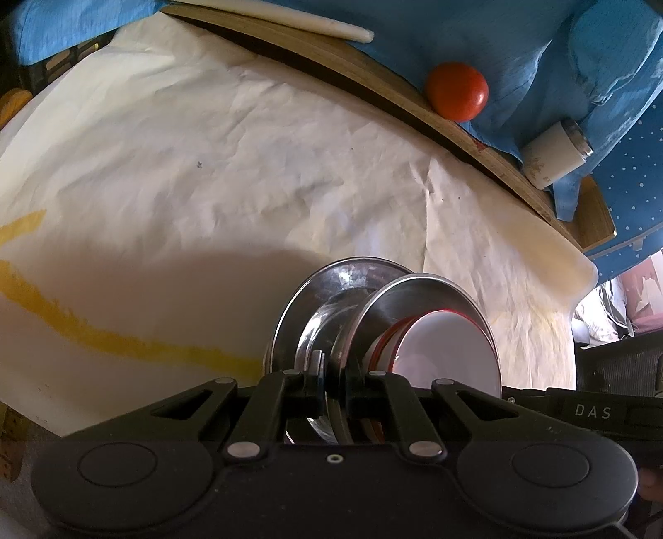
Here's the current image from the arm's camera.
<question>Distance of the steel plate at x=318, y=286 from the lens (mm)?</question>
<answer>about 185 millimetres</answer>
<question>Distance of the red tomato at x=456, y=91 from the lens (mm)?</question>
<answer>about 264 millimetres</answer>
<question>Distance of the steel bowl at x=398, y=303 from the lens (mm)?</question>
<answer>about 169 millimetres</answer>
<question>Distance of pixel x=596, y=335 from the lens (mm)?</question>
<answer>about 1264 millimetres</answer>
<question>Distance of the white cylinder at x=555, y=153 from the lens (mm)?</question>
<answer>about 310 millimetres</answer>
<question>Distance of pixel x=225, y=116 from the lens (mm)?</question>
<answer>about 248 millimetres</answer>
